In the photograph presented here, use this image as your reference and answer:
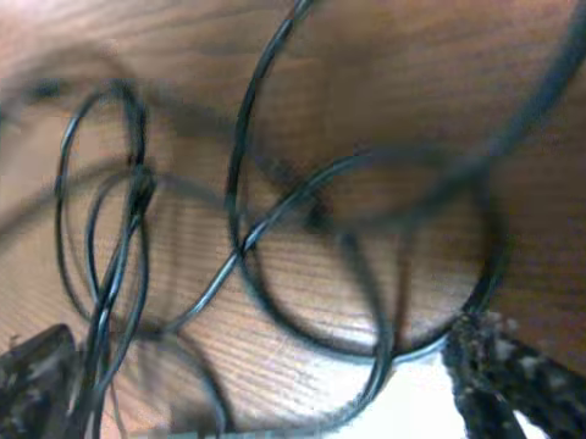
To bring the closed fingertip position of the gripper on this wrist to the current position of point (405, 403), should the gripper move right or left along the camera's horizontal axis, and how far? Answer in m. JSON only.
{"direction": "right", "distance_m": 0.043}

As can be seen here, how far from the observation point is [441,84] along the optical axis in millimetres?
120

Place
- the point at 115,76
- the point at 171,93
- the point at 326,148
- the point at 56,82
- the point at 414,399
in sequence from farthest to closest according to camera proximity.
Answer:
the point at 56,82
the point at 115,76
the point at 171,93
the point at 326,148
the point at 414,399

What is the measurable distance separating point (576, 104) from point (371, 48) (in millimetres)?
59

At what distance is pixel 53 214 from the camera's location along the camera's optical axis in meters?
0.258

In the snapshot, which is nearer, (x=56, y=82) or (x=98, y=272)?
(x=98, y=272)

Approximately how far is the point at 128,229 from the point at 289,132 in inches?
4.35

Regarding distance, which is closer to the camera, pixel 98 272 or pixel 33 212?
pixel 98 272

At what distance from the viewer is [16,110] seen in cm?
30.6

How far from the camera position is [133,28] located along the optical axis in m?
0.211

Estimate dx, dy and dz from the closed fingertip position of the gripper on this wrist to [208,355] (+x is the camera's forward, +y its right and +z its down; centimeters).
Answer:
(7.4, -2.7, 2.4)

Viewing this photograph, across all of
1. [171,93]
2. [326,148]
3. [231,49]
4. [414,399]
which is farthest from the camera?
[171,93]

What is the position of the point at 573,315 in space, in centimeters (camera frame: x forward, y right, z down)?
(10.1, 6.6, 2.3)

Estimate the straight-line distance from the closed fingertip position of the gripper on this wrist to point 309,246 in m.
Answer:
0.056

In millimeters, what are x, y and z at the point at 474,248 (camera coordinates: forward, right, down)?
(113, 49, 8)

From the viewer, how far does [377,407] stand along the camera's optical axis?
0.126m

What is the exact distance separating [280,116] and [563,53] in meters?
0.086

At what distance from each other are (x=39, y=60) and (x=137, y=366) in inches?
9.62

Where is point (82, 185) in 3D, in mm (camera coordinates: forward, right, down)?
(236, -132, -21)

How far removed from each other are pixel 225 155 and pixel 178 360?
9.6 cm

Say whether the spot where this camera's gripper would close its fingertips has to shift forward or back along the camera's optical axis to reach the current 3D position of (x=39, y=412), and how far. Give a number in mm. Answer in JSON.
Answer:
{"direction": "back", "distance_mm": 19}

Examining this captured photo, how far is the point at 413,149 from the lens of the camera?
124 mm

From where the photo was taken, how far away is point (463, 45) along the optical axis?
0.384 ft

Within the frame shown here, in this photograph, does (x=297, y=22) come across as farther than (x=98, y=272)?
No

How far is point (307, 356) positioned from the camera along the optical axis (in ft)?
0.462

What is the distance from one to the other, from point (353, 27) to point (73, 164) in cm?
19.7

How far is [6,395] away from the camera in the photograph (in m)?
0.065
